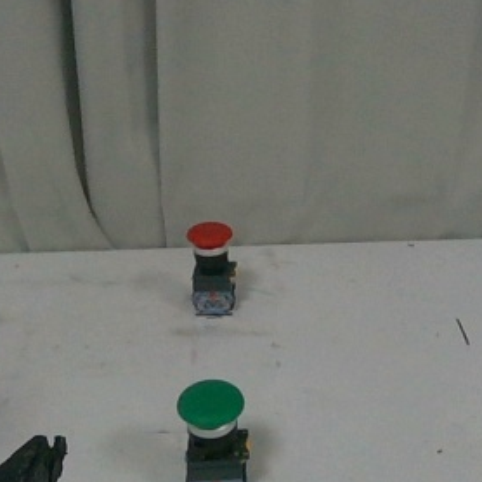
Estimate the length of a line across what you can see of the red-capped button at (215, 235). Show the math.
True size ≈ 3.6 cm
Opposite edges: (188, 235), (231, 235)
Size in pixels = 231 − 188 = 43 px
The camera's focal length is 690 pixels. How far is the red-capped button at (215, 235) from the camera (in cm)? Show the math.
Depth = focal length × true size / size in pixels = 690 × 3.6 / 43 = 57.8 cm
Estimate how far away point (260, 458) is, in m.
0.458
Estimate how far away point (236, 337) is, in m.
0.578
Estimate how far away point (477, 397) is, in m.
0.506
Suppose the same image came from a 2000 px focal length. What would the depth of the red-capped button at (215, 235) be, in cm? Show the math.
Depth = focal length × true size / size in pixels = 2000 × 3.6 / 43 = 167.4 cm
